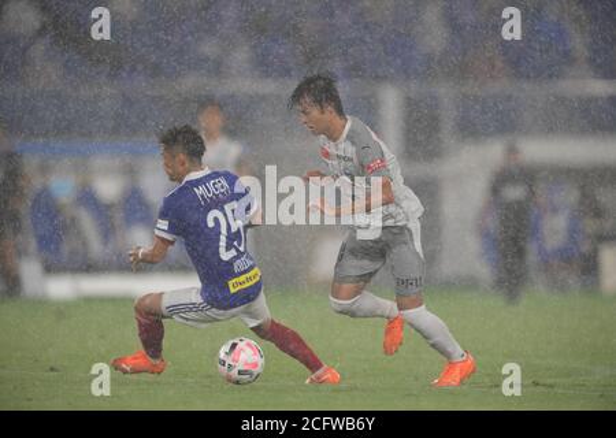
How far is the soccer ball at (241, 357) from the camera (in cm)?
924.2
